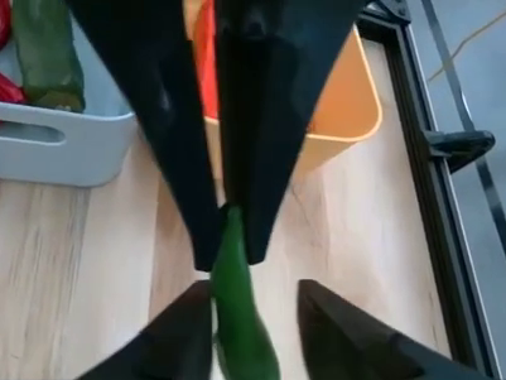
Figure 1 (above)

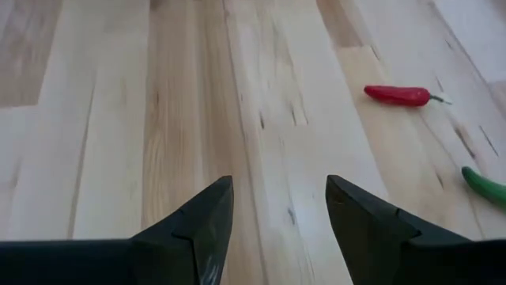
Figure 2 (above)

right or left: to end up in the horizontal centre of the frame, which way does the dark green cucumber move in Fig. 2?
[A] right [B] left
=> [B] left
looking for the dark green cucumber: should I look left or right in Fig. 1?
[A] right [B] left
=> [B] left
